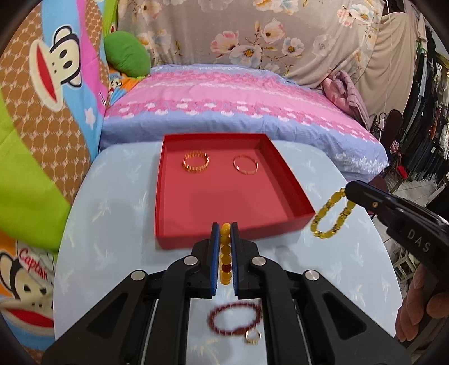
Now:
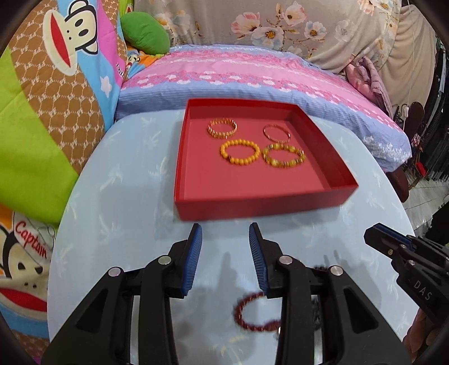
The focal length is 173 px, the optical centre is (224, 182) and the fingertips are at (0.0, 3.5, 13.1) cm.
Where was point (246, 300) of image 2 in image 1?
[216, 311]
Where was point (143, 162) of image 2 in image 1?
[127, 196]
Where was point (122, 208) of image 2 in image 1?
[113, 238]
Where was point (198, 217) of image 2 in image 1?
[176, 246]
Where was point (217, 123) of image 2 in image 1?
[191, 157]
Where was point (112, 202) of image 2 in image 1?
[104, 233]
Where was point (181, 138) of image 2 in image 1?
[159, 174]
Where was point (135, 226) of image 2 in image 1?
[125, 254]
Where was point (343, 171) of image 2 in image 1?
[304, 200]
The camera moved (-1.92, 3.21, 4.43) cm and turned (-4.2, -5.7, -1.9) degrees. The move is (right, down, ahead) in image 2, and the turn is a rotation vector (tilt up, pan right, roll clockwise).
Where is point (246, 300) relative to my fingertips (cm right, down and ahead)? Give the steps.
Same point in image 1: (216, 311)
Lens distortion: too large to triangulate
Estimated depth ≈ 14.9 cm
Right of the camera ≈ 2.3 cm
Down from the camera ≈ 12.4 cm
From the fingertips = (right, down, depth) − fingertips = (2.3, 12.4, 14.9) − (0.0, 3.5, 13.1) = (2.3, 8.9, 1.8) cm
Between the fingers? no
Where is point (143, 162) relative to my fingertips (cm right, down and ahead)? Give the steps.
Same point in image 1: (127, 196)
Lens distortion: too large to triangulate
Estimated depth ≈ 26.1 cm
Right of the camera ≈ -13.3 cm
Down from the camera ≈ -3.2 cm
From the fingertips = (right, down, depth) − fingertips = (-13.3, -3.2, 26.1) − (0.0, 3.5, 13.1) = (-13.3, -6.7, 13.0) cm
Between the fingers? no
